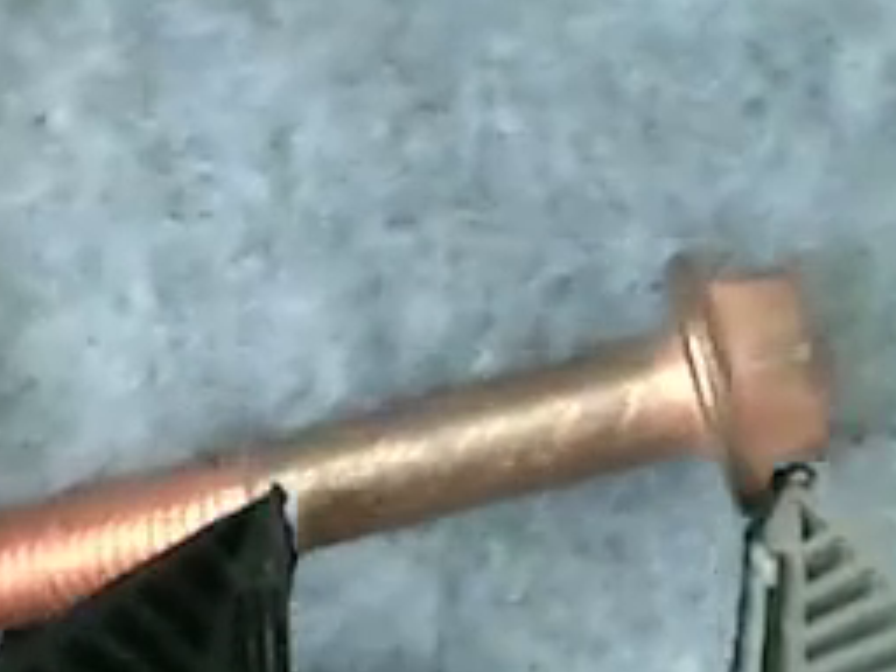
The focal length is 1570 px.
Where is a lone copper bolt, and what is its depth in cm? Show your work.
Position in the image: (383, 453)
Edge pixels: (37, 500), (825, 357)
Span in pixels = √((825 − 37)² + (500 − 357)²) = 801 px
Real span ≈ 6.6 cm
Distance from the camera = focal length × real span ÷ span in pixels = 1570 × 6.6 ÷ 801 = 12.9 cm
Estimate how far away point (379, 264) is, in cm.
12.8
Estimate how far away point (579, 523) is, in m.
0.138
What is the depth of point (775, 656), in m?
0.104
